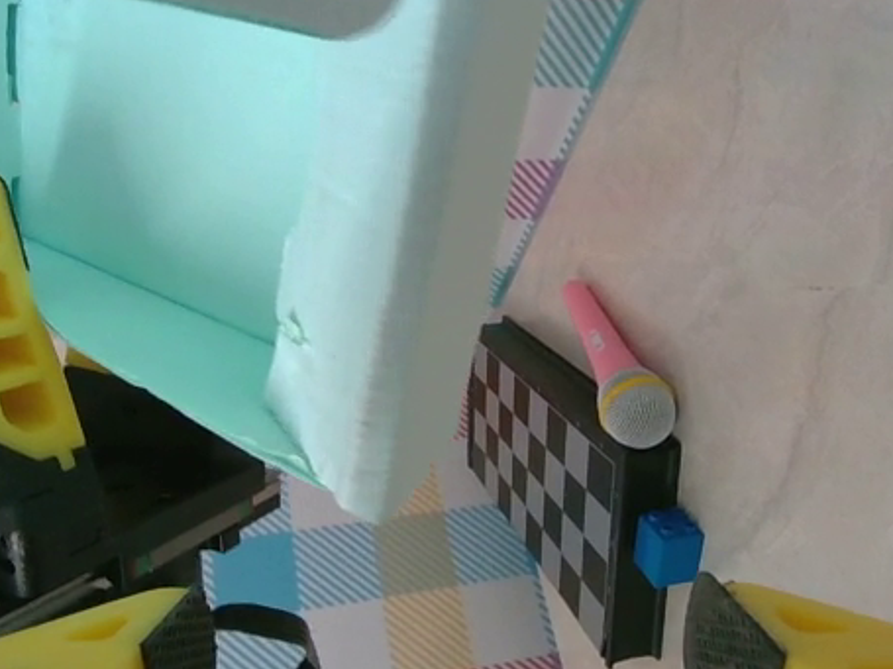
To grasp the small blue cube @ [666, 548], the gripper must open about 4.4 centimeters.
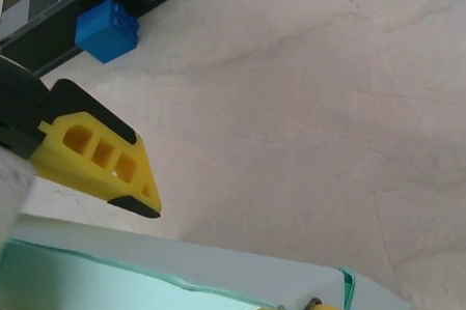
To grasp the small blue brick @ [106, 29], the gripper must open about 5.2 centimeters.
